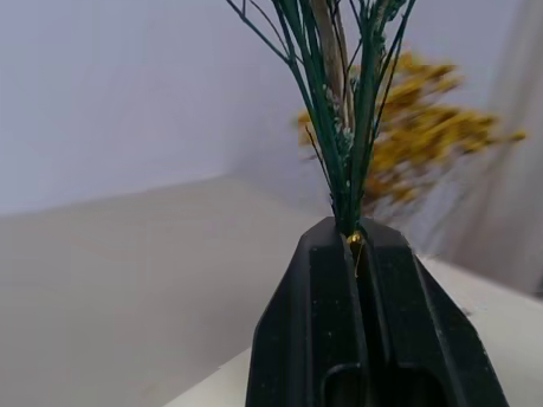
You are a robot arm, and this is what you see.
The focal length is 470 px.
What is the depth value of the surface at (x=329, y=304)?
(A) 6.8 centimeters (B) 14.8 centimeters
A
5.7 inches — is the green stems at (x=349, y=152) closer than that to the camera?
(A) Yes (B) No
A
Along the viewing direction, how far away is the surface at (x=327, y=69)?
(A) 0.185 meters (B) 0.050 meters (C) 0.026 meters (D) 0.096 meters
D
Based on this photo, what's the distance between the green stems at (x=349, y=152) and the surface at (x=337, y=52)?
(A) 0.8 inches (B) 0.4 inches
A
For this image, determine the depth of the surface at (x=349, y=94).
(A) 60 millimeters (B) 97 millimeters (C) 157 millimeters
B
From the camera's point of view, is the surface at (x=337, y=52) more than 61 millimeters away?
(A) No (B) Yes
B
